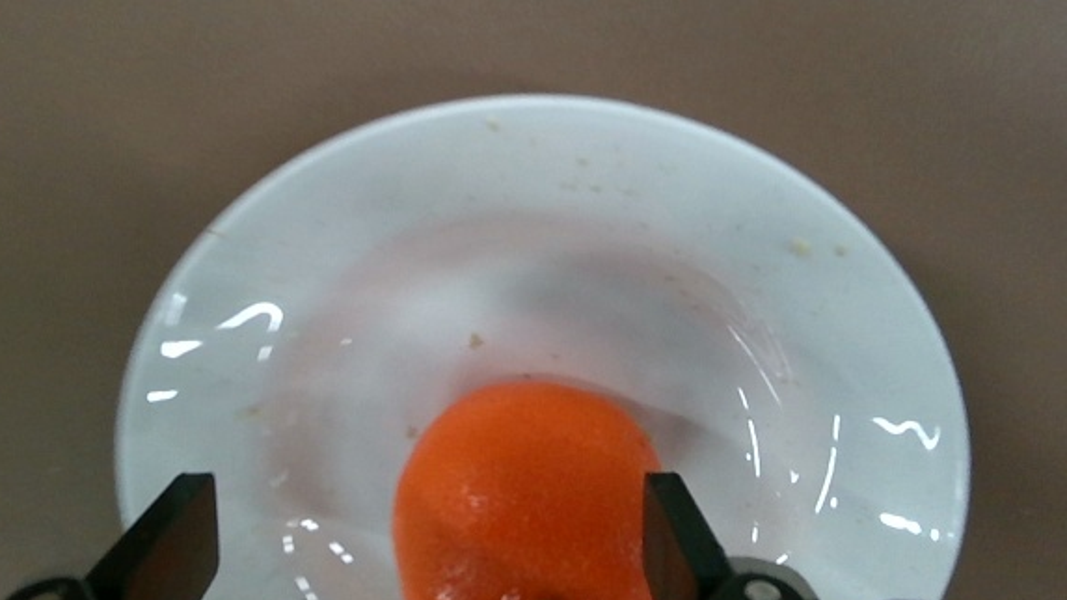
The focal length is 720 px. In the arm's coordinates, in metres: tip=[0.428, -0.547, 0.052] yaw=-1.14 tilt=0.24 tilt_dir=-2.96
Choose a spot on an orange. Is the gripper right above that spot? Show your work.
Orange: at (518, 490)
Where the gripper would land: (436, 461)
Offset right in the picture ≈ 0.019 m
Offset up in the picture ≈ -0.001 m
Picture right, in the arm's axes = (cos(yaw), sin(yaw)) = (cos(-1.14), sin(-1.14)) = (0.418, -0.909)
Picture up, in the arm's axes = (-sin(yaw), cos(yaw)) = (0.909, 0.418)
Move = offset right * picture right + offset up * picture up = 0.019 * (0.418, -0.909) + (-0.001) * (0.909, 0.418) = (0.007, -0.018) m
Target = tip + move = (0.428, -0.547) + (0.007, -0.018) = (0.435, -0.565) m
Length of the move = sqrt(0.007^2 + (-0.018)^2) = 0.019 m
Lined up (within 0.02 m)? 0.019 < 0.02, so yes
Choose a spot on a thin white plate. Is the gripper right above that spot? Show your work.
Thin white plate: at (617, 248)
Where the gripper would land: (436, 461)
Offset right in the picture ≈ 0.046 m
Offset up in the picture ≈ 0.040 m
Picture right, in the arm's axes = (cos(yaw), sin(yaw)) = (cos(-1.14), sin(-1.14)) = (0.418, -0.909)
Picture up, in the arm's axes = (-sin(yaw), cos(yaw)) = (0.909, 0.418)
Move = offset right * picture right + offset up * picture up = 0.046 * (0.418, -0.909) + 0.040 * (0.909, 0.418) = (0.056, -0.025) m
Target = tip + move = (0.428, -0.547) + (0.056, -0.025) = (0.484, -0.572) m
Length of the move = sqrt(0.056^2 + (-0.025)^2) = 0.061 m
Lined up (within 0.02 m)? 0.061 >= 0.02, so no
